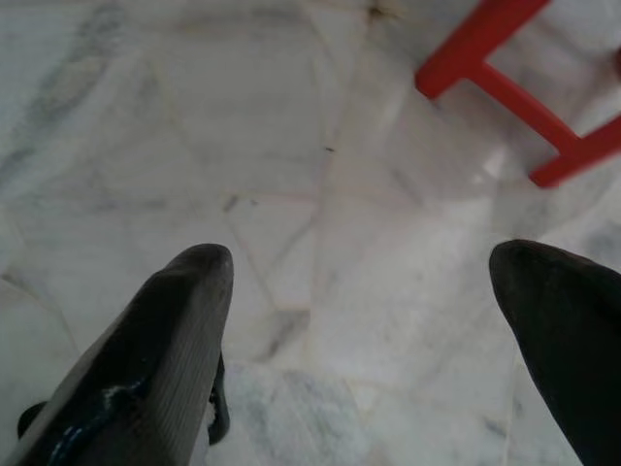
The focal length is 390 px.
**Question:** I want to know how far the point at column 351, row 142 is from the point at column 160, row 100.
1. 147.6 inches 2. 30.8 inches 3. 67.4 inches 4. 14.0 inches
**Answer:** 4

**Question:** the camera and the point at column 414, row 39 less than 10 inches apart?
1. Yes 2. No
**Answer:** 2

**Question:** What's the camera's distance to the point at column 369, row 240?
1. 28.1 inches 2. 54.0 inches
**Answer:** 1

**Question:** From this vantage point, how far off is the point at column 593, row 282?
1. 1.7 inches 2. 2.7 inches
**Answer:** 2

**Question:** What's the distance to the point at column 351, row 142 from the camera position?
1. 29.1 inches 2. 45.1 inches
**Answer:** 1

**Question:** What's the range from the camera to the point at column 160, row 100?
1. 18.3 inches 2. 27.8 inches 3. 12.0 inches
**Answer:** 2

**Question:** For this image, determine the depth of the point at column 241, row 38.
1. 30.5 inches 2. 55.2 inches
**Answer:** 1

